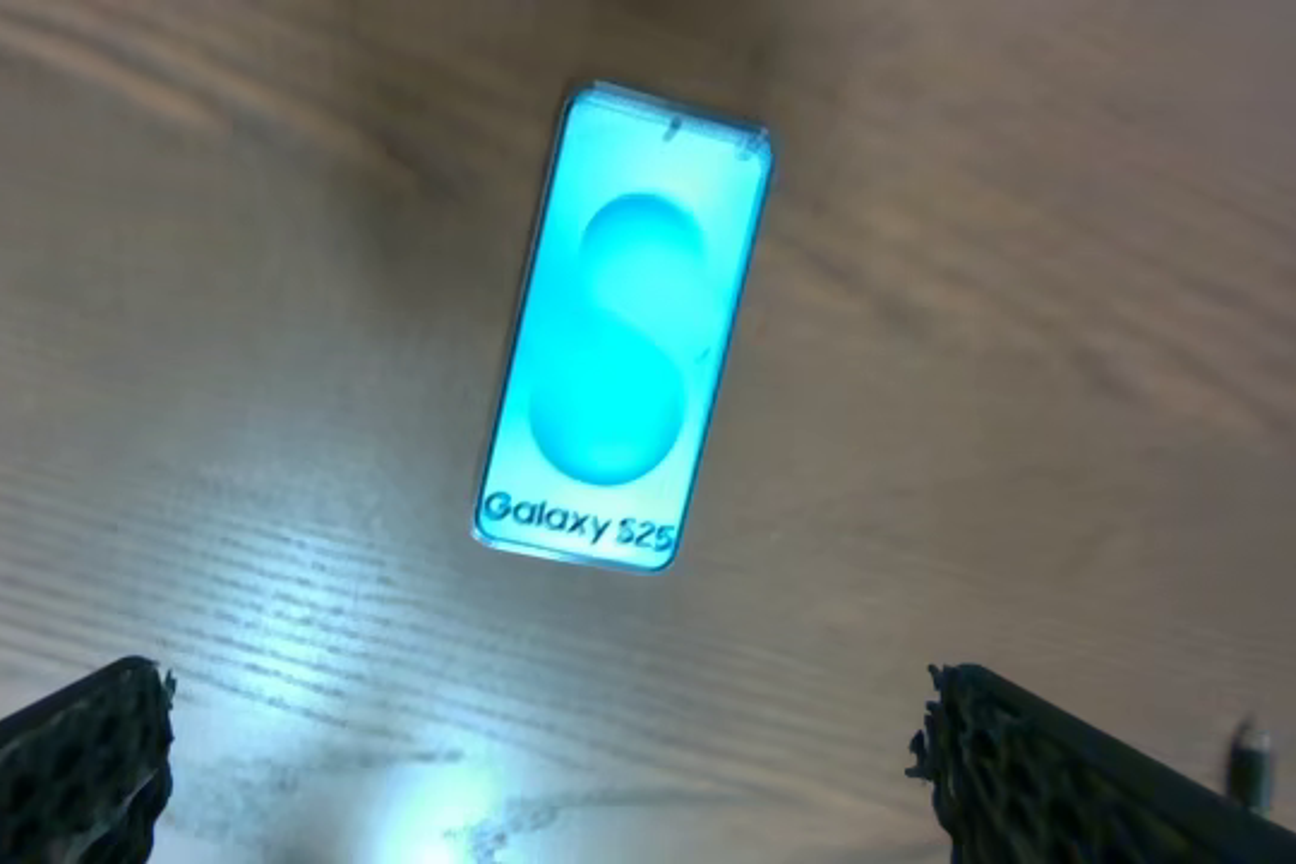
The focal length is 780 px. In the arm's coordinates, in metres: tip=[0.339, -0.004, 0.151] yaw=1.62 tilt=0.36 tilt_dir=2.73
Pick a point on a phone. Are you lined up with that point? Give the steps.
Phone: at (661, 169)
Spot straight below the gripper: (461, 467)
Gap right in the picture: about 0.062 m
Gap up in the picture: about 0.095 m
Picture right, in the arm's axes = (cos(yaw), sin(yaw)) = (cos(1.62), sin(1.62)) = (-0.049, 0.999)
Picture up, in the arm's axes = (-sin(yaw), cos(yaw)) = (-0.999, -0.049)
Move = gap right * picture right + gap up * picture up = 0.062 * (-0.049, 0.999) + 0.095 * (-0.999, -0.049) = (-0.098, 0.057) m
Goal = tip + move = (0.339, -0.004) + (-0.098, 0.057) = (0.241, 0.053) m
Length of the move = sqrt((-0.098)^2 + 0.057^2) = 0.113 m
Lined up (within 0.02 m)? 0.113 >= 0.02, so no
